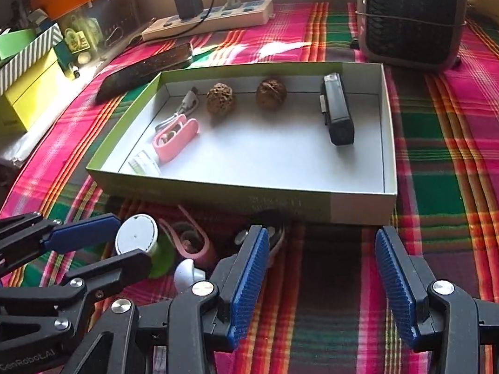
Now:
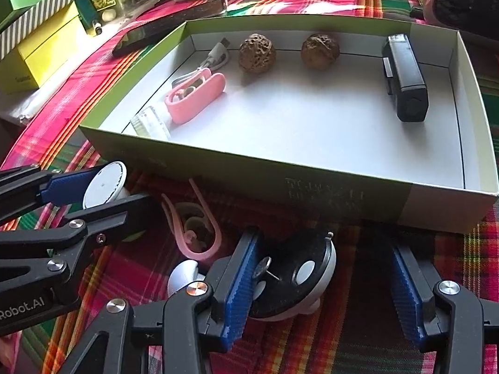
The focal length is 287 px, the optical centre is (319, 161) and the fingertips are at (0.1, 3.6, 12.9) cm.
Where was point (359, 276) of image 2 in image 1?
[306, 260]
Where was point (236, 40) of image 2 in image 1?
[204, 87]
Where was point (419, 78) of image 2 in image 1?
[345, 112]
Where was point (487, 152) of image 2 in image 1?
[392, 163]
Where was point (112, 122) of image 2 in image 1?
[111, 164]
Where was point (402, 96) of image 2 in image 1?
[333, 127]
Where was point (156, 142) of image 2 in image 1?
[151, 178]
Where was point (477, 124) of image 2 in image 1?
[389, 142]
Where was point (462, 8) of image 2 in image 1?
[390, 39]
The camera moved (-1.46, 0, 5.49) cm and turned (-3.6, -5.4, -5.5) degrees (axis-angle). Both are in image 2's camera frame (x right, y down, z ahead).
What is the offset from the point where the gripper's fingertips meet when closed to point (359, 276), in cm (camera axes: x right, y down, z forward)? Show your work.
Same point in image 1: (306, 260)
Lens distortion: small
Without the rotation = (306, 260) rotated by (3.6, 5.4, 5.5) degrees = (325, 240)
Parallax in y = 240 - 276 = -36 px
Pixels from centre = 240 - 161 = 79 px
Depth = (focal length * move down - pixels from centre * move ahead) / parallax = (287 * 0 - 79 * 5.49) / (-36) = (0 - 433.71) / (-36) = -433.71 / (-36) = 12.0 cm
Right of the camera ≈ 1.8 cm
Down from the camera ≈ 5.2 cm
From the fingertips = (right, down, depth) - fingertips = (1.8, 5.2, 12.0) - (0.1, 3.6, 12.9) = (1.7, 1.6, -0.9) cm
Between the fingers? maybe
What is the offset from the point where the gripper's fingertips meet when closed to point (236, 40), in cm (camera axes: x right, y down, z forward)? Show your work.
Same point in image 1: (204, 87)
Lens distortion: too large to triangulate
Estimated depth ≈ 23.3 cm
Right of the camera ≈ -7.4 cm
Down from the camera ≈ -10.8 cm
From the fingertips = (right, down, depth) - fingertips = (-7.4, -10.8, 23.3) - (0.1, 3.6, 12.9) = (-7.5, -14.4, 10.4) cm
Between the fingers? no
